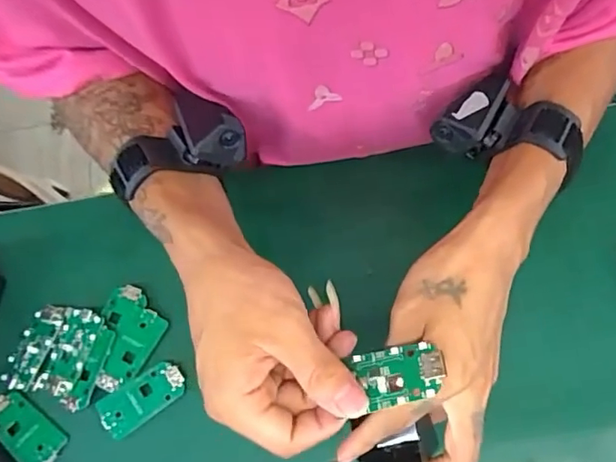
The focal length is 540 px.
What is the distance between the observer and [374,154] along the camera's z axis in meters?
0.441

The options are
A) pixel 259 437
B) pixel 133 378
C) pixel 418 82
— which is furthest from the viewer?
pixel 133 378

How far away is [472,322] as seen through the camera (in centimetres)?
27.3

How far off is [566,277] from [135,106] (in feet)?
1.094

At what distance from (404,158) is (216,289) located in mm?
217

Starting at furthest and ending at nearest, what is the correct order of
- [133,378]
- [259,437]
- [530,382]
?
[133,378]
[530,382]
[259,437]

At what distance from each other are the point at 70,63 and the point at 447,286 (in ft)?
0.964

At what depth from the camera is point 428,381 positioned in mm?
260

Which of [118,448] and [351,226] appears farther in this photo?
[351,226]

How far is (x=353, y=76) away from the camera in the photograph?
32.4 centimetres

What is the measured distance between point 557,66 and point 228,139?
0.216m

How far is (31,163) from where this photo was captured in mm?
1386

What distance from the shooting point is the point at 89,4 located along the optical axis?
0.983ft

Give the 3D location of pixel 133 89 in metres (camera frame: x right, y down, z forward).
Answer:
(-0.118, -0.097, 0.396)

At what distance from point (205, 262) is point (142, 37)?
12.5 cm

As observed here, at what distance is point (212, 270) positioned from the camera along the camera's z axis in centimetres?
29.3

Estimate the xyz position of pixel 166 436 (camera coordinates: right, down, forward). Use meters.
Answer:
(-0.101, 0.151, 0.400)

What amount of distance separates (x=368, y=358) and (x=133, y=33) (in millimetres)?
214

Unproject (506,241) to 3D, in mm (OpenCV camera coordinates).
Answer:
(113, 6, 291)

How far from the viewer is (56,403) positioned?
418 mm

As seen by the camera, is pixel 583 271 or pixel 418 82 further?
pixel 583 271

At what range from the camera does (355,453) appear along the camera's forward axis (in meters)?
0.290

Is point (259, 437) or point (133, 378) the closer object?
point (259, 437)
